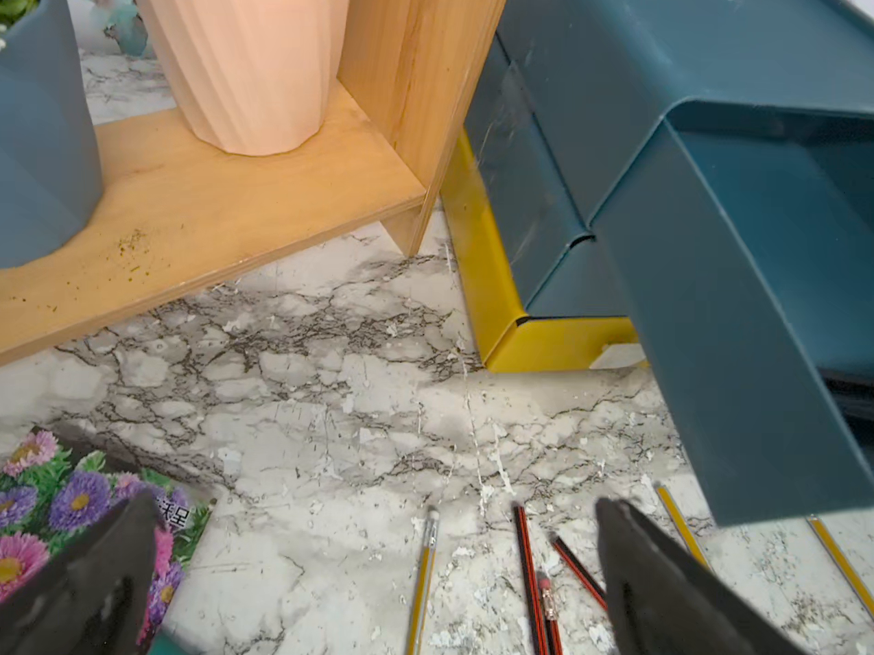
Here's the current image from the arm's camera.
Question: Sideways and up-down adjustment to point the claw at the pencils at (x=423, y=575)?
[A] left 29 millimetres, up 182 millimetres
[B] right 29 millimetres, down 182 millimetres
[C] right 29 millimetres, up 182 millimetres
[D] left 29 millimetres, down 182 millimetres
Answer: B

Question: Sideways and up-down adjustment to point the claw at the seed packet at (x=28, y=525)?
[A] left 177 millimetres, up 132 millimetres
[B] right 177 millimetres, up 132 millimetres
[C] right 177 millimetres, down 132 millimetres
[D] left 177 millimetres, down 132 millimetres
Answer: D

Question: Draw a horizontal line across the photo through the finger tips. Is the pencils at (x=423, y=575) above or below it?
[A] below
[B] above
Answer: A

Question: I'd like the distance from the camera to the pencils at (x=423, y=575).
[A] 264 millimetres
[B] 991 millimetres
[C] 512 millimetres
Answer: A

